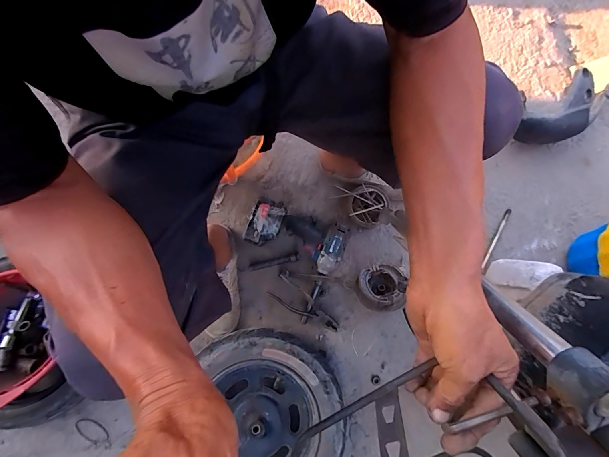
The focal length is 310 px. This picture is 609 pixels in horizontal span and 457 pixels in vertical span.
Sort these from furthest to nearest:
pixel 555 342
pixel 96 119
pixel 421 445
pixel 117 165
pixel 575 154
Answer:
1. pixel 575 154
2. pixel 421 445
3. pixel 96 119
4. pixel 117 165
5. pixel 555 342

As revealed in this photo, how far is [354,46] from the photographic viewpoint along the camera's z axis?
38.9 cm

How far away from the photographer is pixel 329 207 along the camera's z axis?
0.810m

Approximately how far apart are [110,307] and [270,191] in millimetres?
600

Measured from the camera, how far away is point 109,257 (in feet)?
0.859

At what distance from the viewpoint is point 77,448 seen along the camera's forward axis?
67.9cm

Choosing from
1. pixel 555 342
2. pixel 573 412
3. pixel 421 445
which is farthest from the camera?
pixel 421 445

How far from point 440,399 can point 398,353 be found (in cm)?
54.4

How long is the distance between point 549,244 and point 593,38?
0.688 m

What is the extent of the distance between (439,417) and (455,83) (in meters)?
0.293

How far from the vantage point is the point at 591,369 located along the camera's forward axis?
225 millimetres

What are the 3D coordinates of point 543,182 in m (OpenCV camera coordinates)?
(0.670, -0.130, 0.870)

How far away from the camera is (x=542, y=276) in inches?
25.25

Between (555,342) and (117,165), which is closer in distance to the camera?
(555,342)

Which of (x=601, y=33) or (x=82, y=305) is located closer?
(x=82, y=305)

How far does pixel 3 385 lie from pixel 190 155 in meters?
0.601

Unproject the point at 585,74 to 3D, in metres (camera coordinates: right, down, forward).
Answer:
(0.660, -0.361, 0.727)

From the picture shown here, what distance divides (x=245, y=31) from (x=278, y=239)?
55.1 centimetres

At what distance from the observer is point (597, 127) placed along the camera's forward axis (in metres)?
0.911

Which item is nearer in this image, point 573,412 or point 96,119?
point 573,412

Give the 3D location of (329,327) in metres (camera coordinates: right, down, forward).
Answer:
(0.061, 0.243, 0.762)

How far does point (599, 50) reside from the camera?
3.118 feet

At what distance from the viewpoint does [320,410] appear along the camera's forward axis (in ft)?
2.187
